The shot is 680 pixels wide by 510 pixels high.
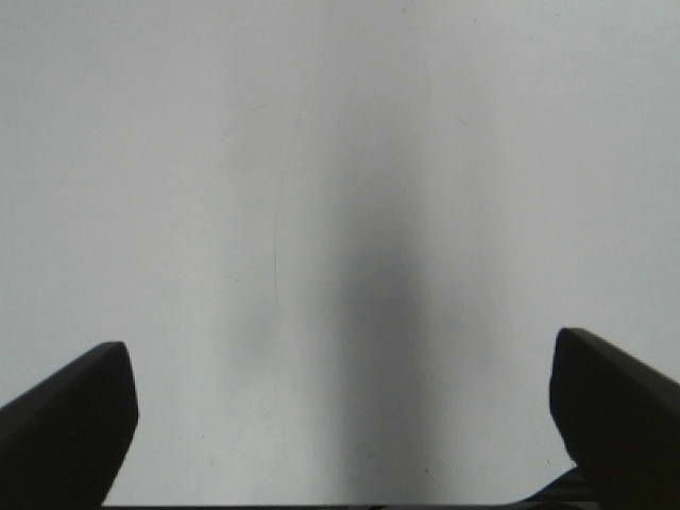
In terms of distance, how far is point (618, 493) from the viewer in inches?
3.82

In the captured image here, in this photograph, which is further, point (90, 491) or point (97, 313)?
point (97, 313)

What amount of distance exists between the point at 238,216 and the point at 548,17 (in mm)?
238

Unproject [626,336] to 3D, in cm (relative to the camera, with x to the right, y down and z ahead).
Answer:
(17.2, 6.2, 31.7)

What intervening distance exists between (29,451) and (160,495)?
23.7 cm

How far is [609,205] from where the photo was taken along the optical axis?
328 mm

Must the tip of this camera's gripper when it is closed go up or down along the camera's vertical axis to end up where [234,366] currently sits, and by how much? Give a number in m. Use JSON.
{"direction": "down", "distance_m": 0.045}

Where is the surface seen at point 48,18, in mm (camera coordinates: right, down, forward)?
(-178, -131, 325)

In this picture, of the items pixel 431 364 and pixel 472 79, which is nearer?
pixel 431 364

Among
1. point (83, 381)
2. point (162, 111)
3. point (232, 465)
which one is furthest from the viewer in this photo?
point (162, 111)

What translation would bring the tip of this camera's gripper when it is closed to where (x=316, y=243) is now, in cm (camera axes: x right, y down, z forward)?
(-1.3, -2.5, 19.4)

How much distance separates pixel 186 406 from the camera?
29.6cm

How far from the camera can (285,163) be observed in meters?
0.32

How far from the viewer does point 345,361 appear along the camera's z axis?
305mm

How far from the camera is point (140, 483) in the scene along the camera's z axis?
0.946 feet

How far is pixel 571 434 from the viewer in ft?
0.37

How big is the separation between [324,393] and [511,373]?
11.0cm

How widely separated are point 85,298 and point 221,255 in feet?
0.26

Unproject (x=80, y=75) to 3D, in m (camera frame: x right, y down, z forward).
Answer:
(-0.156, -0.095, 0.321)

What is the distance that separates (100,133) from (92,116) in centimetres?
1.2

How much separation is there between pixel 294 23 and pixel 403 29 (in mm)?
69

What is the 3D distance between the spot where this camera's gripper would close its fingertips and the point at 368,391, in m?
0.19

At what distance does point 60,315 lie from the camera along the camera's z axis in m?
0.30

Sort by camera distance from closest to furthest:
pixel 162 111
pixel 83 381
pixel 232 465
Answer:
pixel 83 381 < pixel 232 465 < pixel 162 111

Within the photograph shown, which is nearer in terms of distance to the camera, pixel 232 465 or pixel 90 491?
pixel 90 491

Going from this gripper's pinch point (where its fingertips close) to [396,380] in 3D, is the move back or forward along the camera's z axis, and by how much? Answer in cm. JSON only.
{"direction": "forward", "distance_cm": 18.4}

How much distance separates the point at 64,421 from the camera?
9.3cm
